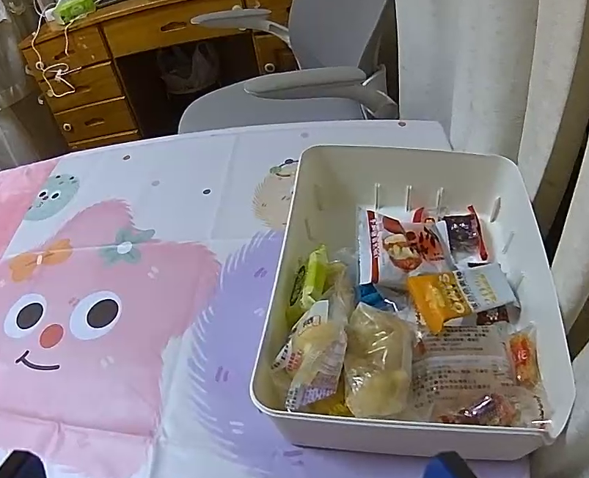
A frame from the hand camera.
> Measured from the camera, is the surface at [105, 397] farther than the surface at [332, 382]?
Yes.
> Measured from the camera, is the surface at [341, 410] farther than the surface at [346, 229]?
No.
> depth of the surface at [126, 452]
I need it in centimetres.
35.1 centimetres.
